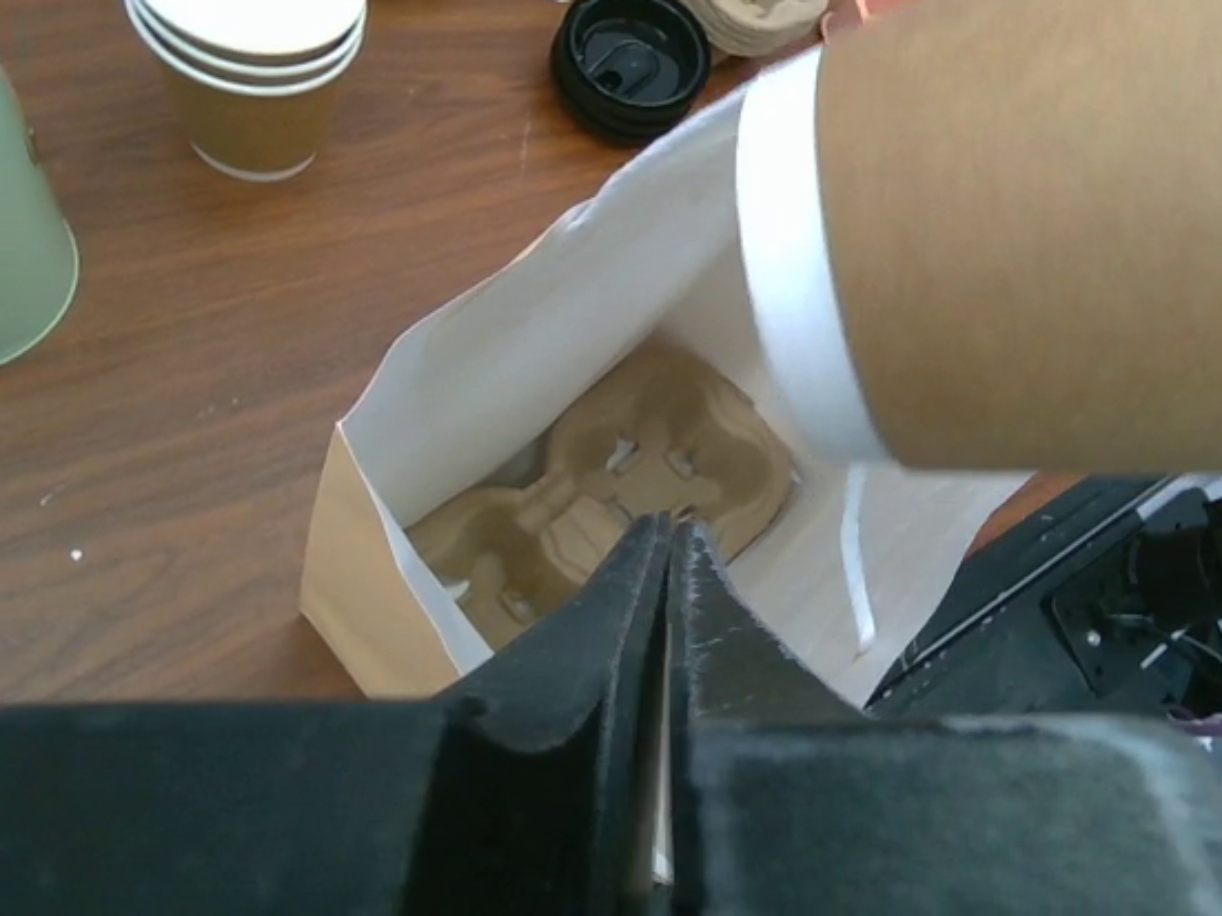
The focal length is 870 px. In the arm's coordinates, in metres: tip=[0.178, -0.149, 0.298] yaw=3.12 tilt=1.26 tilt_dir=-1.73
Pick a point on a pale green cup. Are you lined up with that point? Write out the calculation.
Pale green cup: pixel (36, 256)
Going straight down, the gripper lands at: (432, 663)
Gap right in the picture ~ -0.175 m
Gap up in the picture ~ 0.141 m
Picture right, in the arm's axes = (cos(yaw), sin(yaw)) = (cos(3.12), sin(3.12)) = (-1.000, 0.022)
Picture up, in the arm's axes = (-sin(yaw), cos(yaw)) = (-0.022, -1.000)
Move = gap right * picture right + gap up * picture up = -0.175 * (-1.000, 0.022) + 0.141 * (-0.022, -1.000) = (0.172, -0.145) m
Target = tip + move = (0.178, -0.149) + (0.172, -0.145) = (0.350, -0.294) m
Length of the move = sqrt(0.172**2 + (-0.145)**2) = 0.225 m
Lined up (within 0.02 m)? 0.225 >= 0.02, so no
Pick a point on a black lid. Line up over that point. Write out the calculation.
Black lid: pixel (628, 45)
Going straight down, the gripper lands at: (432, 663)
Gap right in the picture ~ 0.065 m
Gap up in the picture ~ 0.358 m
Picture right, in the arm's axes = (cos(yaw), sin(yaw)) = (cos(3.12), sin(3.12)) = (-1.000, 0.022)
Picture up, in the arm's axes = (-sin(yaw), cos(yaw)) = (-0.022, -1.000)
Move = gap right * picture right + gap up * picture up = 0.065 * (-1.000, 0.022) + 0.358 * (-0.022, -1.000) = (-0.073, -0.357) m
Target = tip + move = (0.178, -0.149) + (-0.073, -0.357) = (0.105, -0.506) m
Length of the move = sqrt((-0.073)**2 + (-0.357)**2) = 0.364 m
Already lined up (within 0.02 m)? 0.364 >= 0.02, so no
